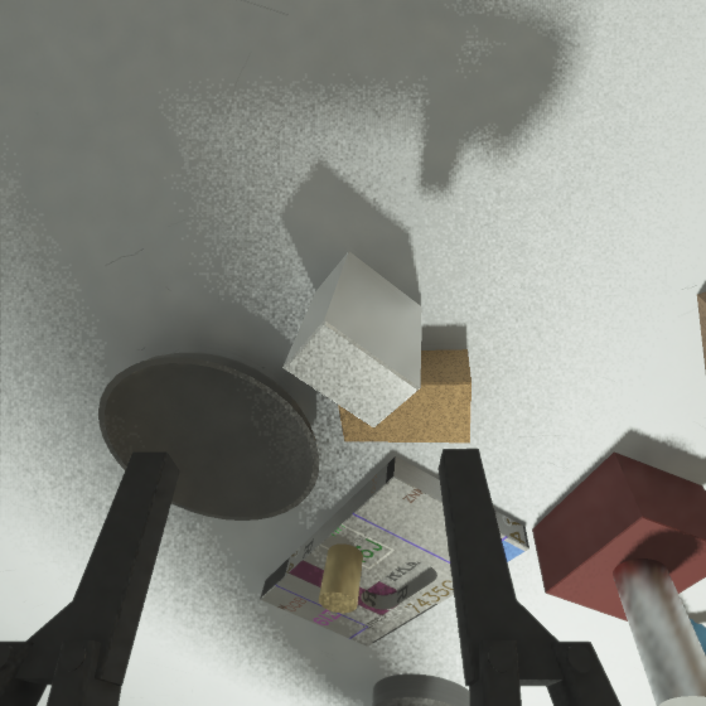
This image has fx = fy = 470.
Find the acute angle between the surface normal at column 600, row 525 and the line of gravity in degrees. 90
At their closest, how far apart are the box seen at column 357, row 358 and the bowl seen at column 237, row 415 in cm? 3.4
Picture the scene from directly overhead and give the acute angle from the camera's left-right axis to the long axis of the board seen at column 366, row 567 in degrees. 58
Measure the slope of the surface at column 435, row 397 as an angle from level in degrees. 0
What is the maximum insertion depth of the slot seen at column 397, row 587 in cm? 0.9
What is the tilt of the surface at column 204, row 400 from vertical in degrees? 90
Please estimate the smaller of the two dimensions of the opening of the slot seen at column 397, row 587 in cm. 2.4
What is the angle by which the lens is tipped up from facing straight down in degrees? 35
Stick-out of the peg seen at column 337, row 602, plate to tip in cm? 2.9
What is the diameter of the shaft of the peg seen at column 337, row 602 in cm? 2.2
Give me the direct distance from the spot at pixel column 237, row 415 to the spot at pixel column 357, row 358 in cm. 11.7
